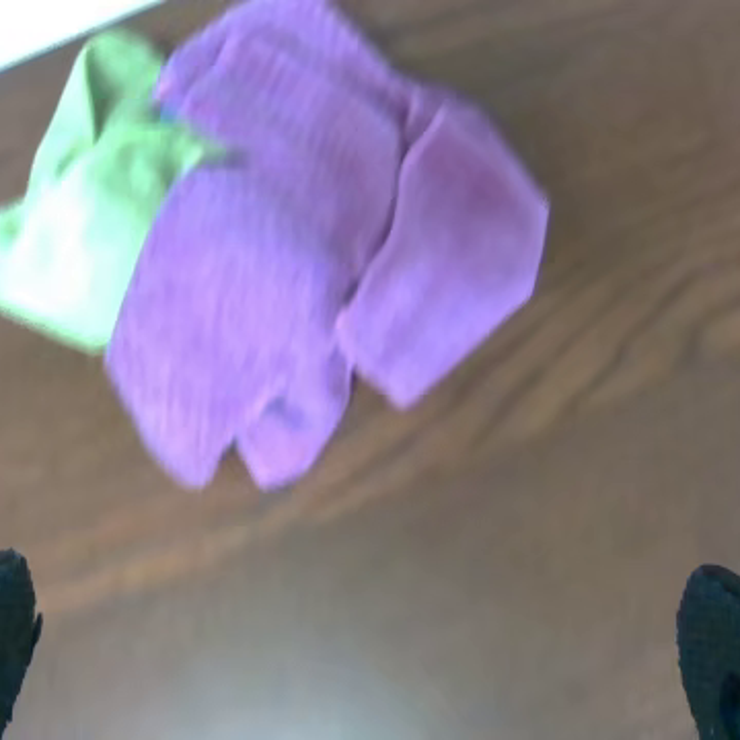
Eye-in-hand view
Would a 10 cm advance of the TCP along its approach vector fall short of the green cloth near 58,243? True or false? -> True
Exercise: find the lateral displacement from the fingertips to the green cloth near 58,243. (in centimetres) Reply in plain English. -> From here, 13.8 cm left.
